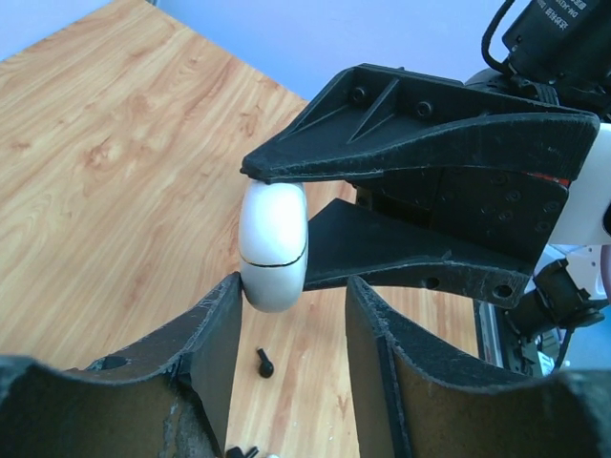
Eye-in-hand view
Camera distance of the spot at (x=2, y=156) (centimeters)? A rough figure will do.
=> Roughly 40 centimeters from the viewpoint.
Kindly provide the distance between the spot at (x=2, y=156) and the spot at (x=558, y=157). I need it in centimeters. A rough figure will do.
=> The distance is about 46 centimeters.
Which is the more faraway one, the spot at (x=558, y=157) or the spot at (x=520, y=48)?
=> The spot at (x=520, y=48), it's more distant.
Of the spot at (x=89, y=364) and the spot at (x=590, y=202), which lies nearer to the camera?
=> The spot at (x=590, y=202), by the look of it.
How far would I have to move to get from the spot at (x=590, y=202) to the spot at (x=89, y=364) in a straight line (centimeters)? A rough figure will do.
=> approx 36 centimeters
